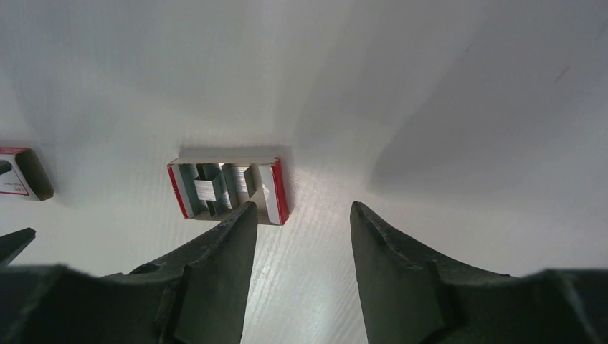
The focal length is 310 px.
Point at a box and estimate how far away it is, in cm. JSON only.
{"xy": [24, 179], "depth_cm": 21.7}
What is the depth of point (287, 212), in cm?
17.6
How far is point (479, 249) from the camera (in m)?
0.15
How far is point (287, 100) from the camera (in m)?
0.15
